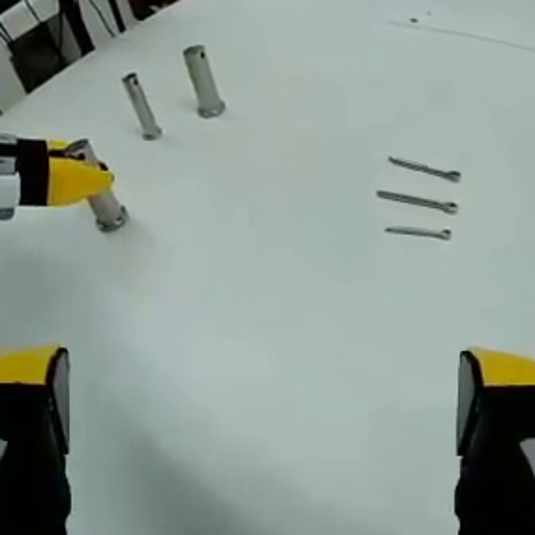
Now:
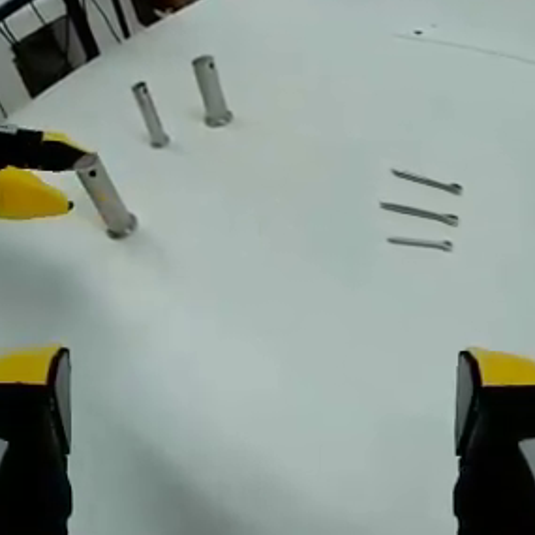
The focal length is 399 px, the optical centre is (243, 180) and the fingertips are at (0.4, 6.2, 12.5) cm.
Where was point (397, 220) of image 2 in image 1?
[394, 209]
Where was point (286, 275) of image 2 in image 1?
[279, 266]
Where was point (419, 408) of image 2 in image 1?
[419, 401]
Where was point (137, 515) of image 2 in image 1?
[130, 513]
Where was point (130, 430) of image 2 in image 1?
[123, 427]
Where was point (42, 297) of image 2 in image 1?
[34, 293]
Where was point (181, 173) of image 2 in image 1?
[174, 165]
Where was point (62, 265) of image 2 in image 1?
[54, 260]
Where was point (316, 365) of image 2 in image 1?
[310, 358]
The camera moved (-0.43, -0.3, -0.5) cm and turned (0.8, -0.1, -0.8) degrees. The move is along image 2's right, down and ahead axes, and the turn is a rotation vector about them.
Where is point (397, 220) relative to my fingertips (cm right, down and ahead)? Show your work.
In image 1: (394, 209)
Lens distortion: small
Corrected for the turn = (394, 209) rotated by (-0.8, 0.1, 0.8) degrees = (395, 217)
Parallax in y = 217 - 220 = -3 px, too small to triangulate
Depth by eye ≈ 24.1 cm
Right of the camera ≈ 9.8 cm
Down from the camera ≈ 2.5 cm
From the fingertips = (right, down, depth) - fingertips = (9.8, 2.5, 24.1) - (0.4, 6.2, 12.5) = (9.4, -3.7, 11.6) cm
Would the fingertips close on that exact spot? no
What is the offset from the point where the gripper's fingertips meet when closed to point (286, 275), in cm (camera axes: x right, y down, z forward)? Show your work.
In image 1: (279, 266)
Lens distortion: small
Corrected for the turn = (279, 266) rotated by (-0.8, 0.1, 0.8) degrees = (279, 272)
Parallax in x = 279 - 286 = -7 px, too small to triangulate
Depth by eye ≈ 23.0 cm
Right of the camera = (x - centre x) × depth / focal length = (286 - 243) × 23.0 / 399 = 2.5 cm
Down from the camera = (y - centre y) × depth / focal length = (275 - 180) × 23.0 / 399 = 5.5 cm
From the fingertips = (right, down, depth) - fingertips = (2.5, 5.5, 23.0) - (0.4, 6.2, 12.5) = (2.1, -0.7, 10.5) cm
Would the fingertips close on that exact spot? no
